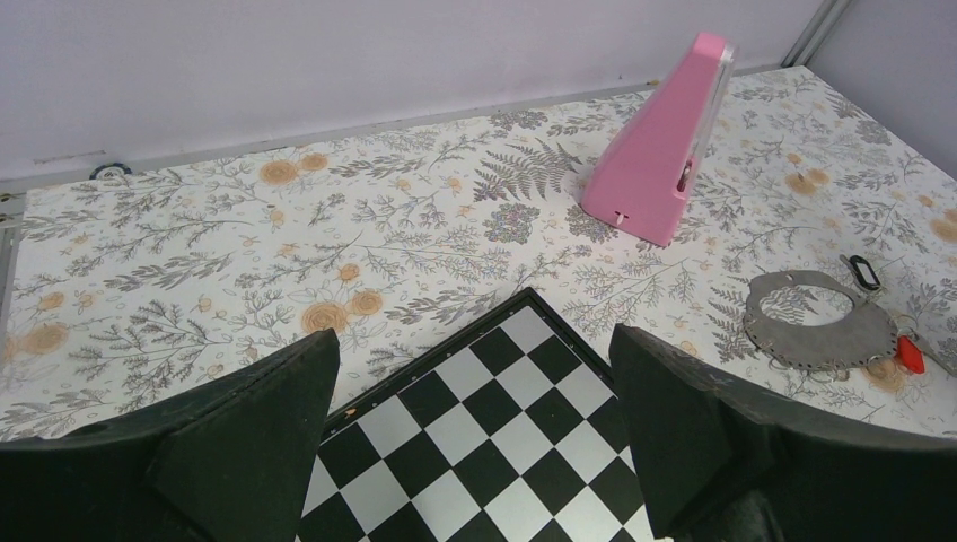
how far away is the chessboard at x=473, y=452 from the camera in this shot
14.2 inches.
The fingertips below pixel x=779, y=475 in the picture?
No.
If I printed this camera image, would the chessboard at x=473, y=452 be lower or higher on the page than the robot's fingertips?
Lower.
